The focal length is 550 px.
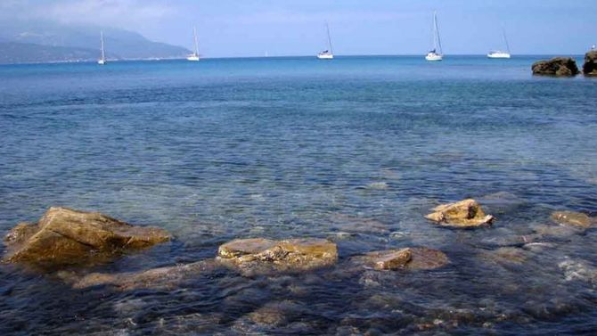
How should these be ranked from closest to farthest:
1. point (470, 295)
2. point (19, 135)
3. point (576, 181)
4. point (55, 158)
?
point (470, 295) → point (576, 181) → point (55, 158) → point (19, 135)

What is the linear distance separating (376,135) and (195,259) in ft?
97.4

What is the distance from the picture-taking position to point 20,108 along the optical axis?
73.1 metres

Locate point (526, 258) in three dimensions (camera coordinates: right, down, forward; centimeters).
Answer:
(749, 299, 1808)

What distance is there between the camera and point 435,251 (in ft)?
61.2

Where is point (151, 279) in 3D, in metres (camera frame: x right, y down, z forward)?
(-4.45, 3.38, 16.67)

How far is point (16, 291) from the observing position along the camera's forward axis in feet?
52.8

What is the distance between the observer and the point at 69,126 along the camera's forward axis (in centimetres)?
5462

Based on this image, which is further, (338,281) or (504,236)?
(504,236)

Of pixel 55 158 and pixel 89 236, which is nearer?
pixel 89 236

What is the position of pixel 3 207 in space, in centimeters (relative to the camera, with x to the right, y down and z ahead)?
(-1352, 179, 2514)

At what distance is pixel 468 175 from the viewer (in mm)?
30625

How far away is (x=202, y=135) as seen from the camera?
4731 cm

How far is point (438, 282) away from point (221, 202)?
40.3 feet

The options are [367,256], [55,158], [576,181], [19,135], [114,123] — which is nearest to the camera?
[367,256]

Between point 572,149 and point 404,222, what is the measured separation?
21646mm

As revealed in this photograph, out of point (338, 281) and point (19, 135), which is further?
point (19, 135)

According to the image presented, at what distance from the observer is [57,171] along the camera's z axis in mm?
32844

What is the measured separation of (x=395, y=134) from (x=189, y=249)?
3032 cm

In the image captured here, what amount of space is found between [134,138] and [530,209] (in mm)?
32992

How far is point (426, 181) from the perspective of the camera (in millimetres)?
29281

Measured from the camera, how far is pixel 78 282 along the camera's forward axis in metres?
16.6

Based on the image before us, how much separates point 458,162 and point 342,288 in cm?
2048
